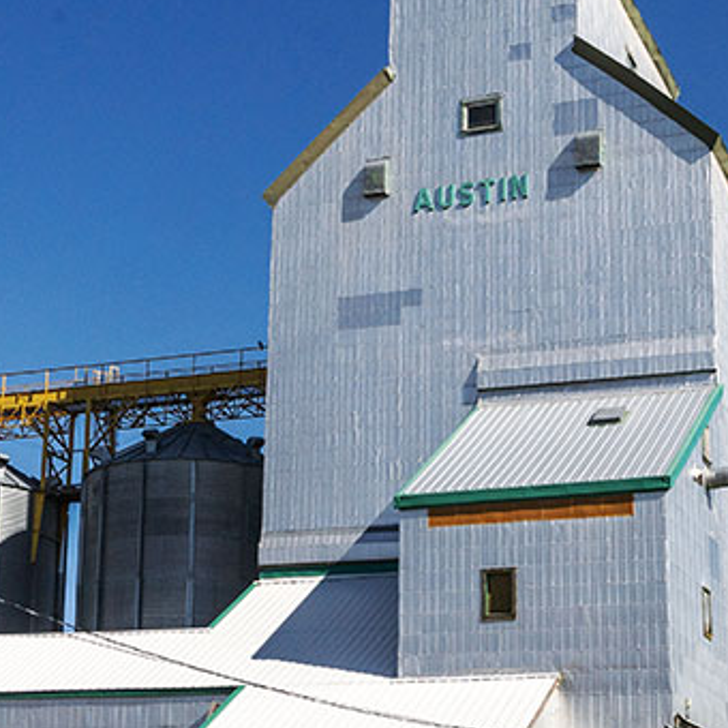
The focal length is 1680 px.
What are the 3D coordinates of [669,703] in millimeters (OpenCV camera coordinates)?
(6619, 7356, 36058)

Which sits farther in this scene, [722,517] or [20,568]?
[20,568]

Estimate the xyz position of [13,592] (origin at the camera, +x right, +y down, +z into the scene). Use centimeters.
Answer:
(-1185, 772, 5640)

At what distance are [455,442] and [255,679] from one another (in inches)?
317

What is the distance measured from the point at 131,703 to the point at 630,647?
1229cm

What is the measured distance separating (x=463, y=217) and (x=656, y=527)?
520 inches

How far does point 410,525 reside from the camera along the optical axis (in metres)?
39.7

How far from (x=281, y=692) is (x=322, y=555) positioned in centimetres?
852

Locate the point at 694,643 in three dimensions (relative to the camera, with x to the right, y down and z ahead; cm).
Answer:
(763, 644, 3840)

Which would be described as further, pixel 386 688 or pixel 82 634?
pixel 82 634

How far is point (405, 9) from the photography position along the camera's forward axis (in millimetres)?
49694

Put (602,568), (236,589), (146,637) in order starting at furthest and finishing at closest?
(236,589), (146,637), (602,568)

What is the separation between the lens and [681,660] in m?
37.1

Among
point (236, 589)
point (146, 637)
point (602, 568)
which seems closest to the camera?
point (602, 568)

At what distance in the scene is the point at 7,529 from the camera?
186ft

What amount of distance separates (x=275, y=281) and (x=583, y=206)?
9344mm

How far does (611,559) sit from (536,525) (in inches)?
77.5

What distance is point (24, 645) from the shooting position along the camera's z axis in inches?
1775

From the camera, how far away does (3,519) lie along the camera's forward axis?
56.5 m

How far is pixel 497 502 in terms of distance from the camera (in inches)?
1526

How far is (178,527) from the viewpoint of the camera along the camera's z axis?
5321cm

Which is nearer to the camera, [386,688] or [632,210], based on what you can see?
[386,688]

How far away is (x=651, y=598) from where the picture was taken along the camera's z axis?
36.8 meters
